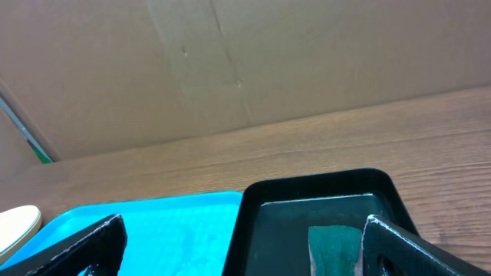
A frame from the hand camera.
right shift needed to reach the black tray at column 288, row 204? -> yes
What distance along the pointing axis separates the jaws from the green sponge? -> around 11.6 cm
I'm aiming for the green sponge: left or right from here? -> right
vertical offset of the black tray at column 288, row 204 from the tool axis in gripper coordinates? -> 16.6 cm down
